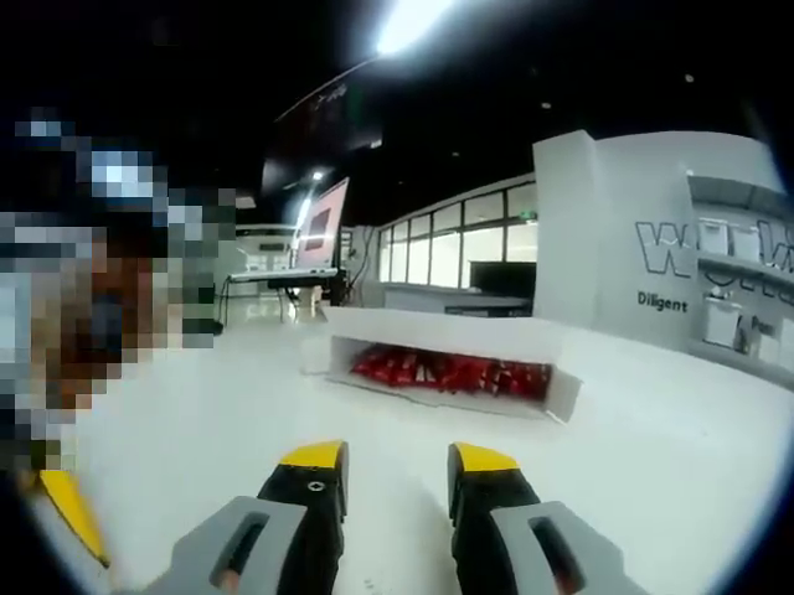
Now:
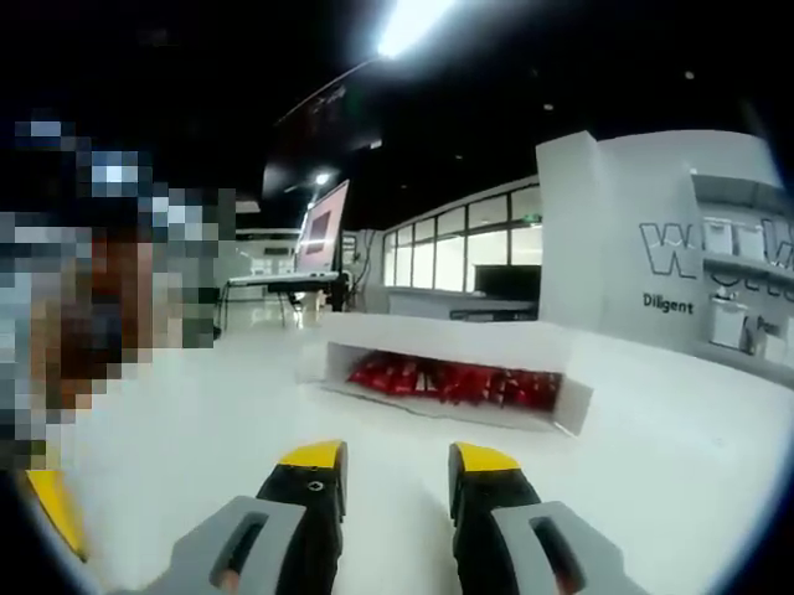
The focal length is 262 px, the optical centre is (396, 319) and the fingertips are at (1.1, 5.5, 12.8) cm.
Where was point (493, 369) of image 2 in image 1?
[489, 360]
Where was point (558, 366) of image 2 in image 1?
[549, 357]
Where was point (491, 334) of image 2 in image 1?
[487, 327]
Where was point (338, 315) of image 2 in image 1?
[336, 310]
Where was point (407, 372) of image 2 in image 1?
[407, 365]
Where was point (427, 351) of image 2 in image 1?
[426, 344]
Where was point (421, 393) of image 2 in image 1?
[421, 383]
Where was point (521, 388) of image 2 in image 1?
[514, 378]
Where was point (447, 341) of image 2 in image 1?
[445, 334]
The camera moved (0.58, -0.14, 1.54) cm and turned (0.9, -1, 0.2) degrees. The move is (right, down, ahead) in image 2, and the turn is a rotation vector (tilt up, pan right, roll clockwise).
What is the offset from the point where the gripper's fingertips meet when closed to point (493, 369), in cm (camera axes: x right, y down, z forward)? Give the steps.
In image 1: (489, 360)
Lens distortion: small
Corrected for the turn = (489, 360) rotated by (-0.9, 1, -0.2) degrees = (495, 364)
Parallax in y = 364 - 369 = -5 px, too small to triangulate
Estimated depth ≈ 24.0 cm
Right of the camera ≈ 9.4 cm
Down from the camera ≈ 4.8 cm
Offset = (right, down, depth) - fingertips = (9.4, 4.8, 24.0) - (1.1, 5.5, 12.8) = (8.3, -0.7, 11.2) cm
If I closed now, would that point be between the fingertips? no
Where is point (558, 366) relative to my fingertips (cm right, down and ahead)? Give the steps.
In image 1: (549, 357)
Lens distortion: too large to triangulate
Estimated depth ≈ 19.2 cm
Right of the camera ≈ 13.9 cm
Down from the camera ≈ 4.0 cm
Offset = (right, down, depth) - fingertips = (13.9, 4.0, 19.2) - (1.1, 5.5, 12.8) = (12.8, -1.5, 6.4) cm
If I closed now, would that point be between the fingertips? no
